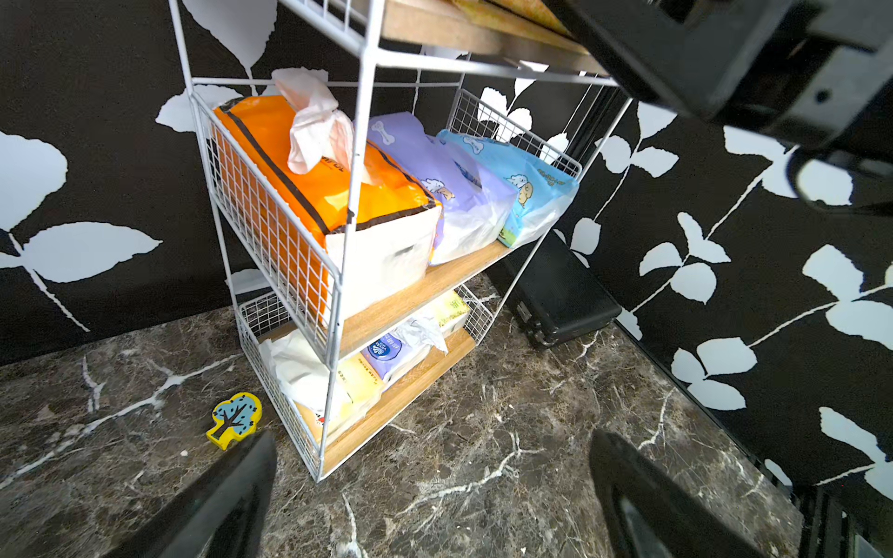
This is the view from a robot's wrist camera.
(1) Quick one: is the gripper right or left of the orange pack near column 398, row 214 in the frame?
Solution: right
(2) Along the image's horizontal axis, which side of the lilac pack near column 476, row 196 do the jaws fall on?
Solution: left
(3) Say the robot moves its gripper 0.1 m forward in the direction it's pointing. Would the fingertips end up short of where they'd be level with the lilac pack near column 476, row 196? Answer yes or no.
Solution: yes
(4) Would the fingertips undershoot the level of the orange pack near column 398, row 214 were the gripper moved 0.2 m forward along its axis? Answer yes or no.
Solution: no
